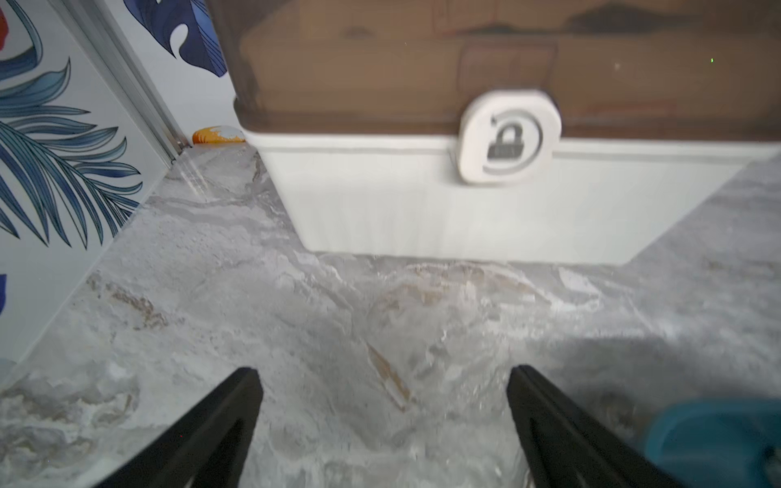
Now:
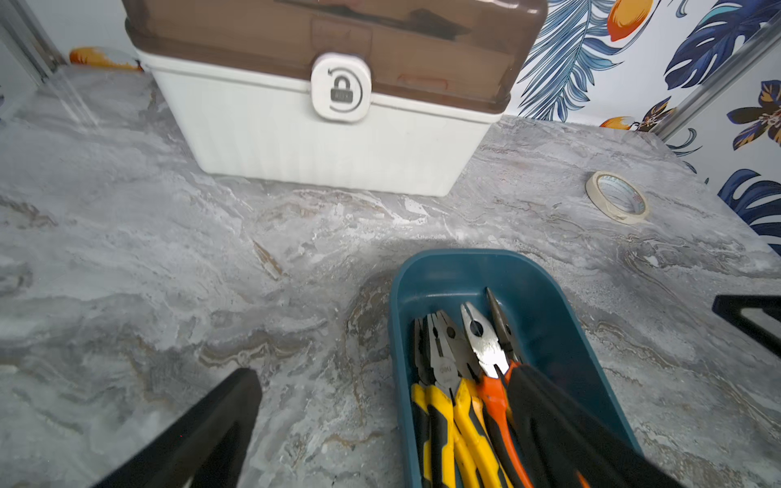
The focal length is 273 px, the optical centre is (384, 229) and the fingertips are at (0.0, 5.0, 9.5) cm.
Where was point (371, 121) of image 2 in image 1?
[542, 177]
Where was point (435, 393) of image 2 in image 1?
out of view
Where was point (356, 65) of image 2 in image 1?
[540, 104]
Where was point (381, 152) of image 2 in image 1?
[542, 216]
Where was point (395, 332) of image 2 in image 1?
out of view
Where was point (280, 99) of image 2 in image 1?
[409, 164]
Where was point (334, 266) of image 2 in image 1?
[480, 388]
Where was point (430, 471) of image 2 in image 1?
out of view
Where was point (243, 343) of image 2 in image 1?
out of view
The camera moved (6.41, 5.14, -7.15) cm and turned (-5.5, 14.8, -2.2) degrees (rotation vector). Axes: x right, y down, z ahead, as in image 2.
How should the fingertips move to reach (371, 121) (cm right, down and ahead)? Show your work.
In image 1: (542, 177)
Lens distortion: small
With the camera's turn undone = (542, 177) rotated by (5.5, -14.8, 2.2) degrees = (463, 161)
Shift in x = 463 - 371 = 92 px
Pixels from centre = 463 - 384 = 79 px
Depth = (focal length × move right - pixels from centre × move ahead) / shift = (273 × 6.41 - 79 × (-7.15)) / 92 = (1749.93 - (-564.85)) / 92 = 2314.78 / 92 = 25.2 cm
Right of the camera ≈ -1.2 cm
Down from the camera ≈ -9.3 cm
From the fingertips = (right, down, depth) - fingertips = (-1.2, -9.3, 25.2) - (0.0, 5.0, 9.5) = (-1.2, -14.3, 15.7) cm
Would closing now pinch that exact spot? no
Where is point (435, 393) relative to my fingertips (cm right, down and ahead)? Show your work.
In image 1: out of view, so can't triangulate
Depth ≈ 20.7 cm
Right of the camera ≈ 3.8 cm
Down from the camera ≈ 11.7 cm
From the fingertips = (right, down, depth) - fingertips = (3.8, 11.7, 20.7) - (0.0, 5.0, 9.5) = (3.8, 6.7, 11.2) cm
Would closing now pinch that exact spot? no
